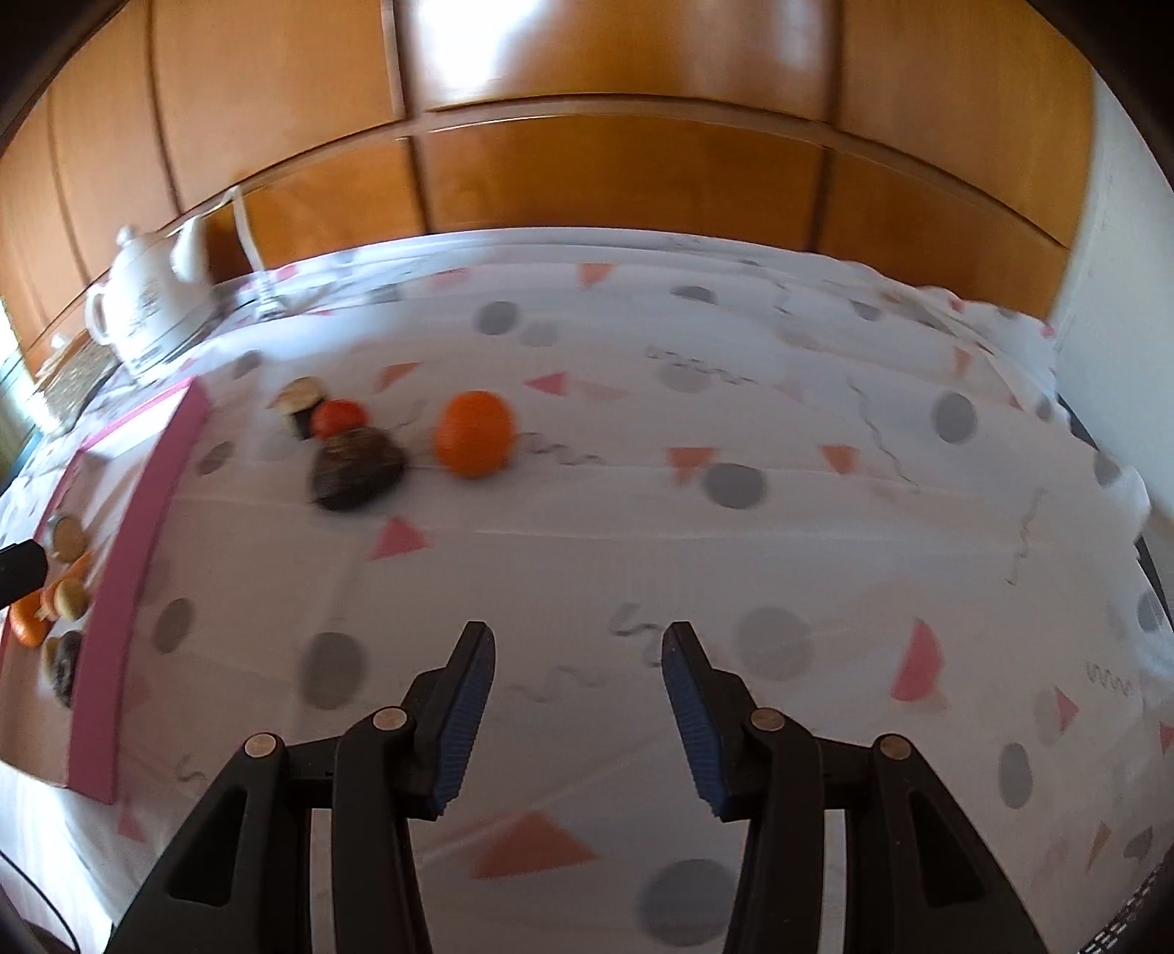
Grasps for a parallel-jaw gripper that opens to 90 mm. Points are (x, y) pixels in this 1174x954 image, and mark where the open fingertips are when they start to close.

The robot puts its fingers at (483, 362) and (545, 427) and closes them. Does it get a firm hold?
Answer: No

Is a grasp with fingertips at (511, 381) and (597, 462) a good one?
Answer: No

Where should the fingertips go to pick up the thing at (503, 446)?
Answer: [[417, 465], [539, 435]]

